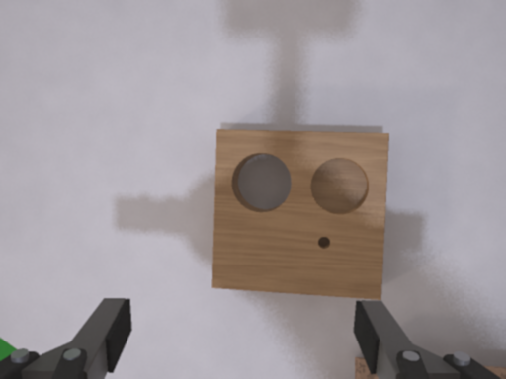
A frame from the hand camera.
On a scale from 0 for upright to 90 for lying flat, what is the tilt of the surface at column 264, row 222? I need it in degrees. ~90°
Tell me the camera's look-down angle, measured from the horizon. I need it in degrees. ~82°
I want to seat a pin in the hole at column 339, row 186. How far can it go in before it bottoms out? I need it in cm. ~0.9 cm
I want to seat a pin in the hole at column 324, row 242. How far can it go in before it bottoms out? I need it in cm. ~0.7 cm
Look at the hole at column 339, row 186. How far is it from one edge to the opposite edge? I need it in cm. ~3.3 cm
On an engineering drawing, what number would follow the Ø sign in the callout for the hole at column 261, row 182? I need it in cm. ~3.5 cm
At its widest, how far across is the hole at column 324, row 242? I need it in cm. ~0.7 cm
